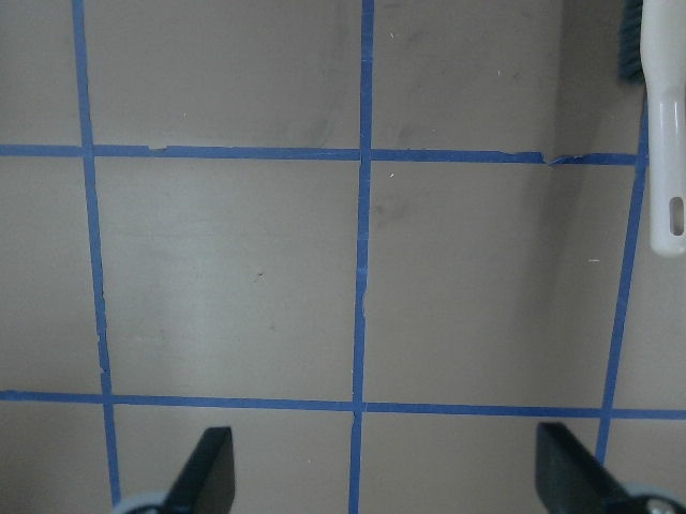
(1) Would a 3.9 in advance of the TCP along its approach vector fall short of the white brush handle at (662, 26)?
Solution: Yes.
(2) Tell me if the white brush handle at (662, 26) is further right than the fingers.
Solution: Yes.
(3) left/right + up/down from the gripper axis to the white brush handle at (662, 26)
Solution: Right by 8.5 in and up by 8.1 in.
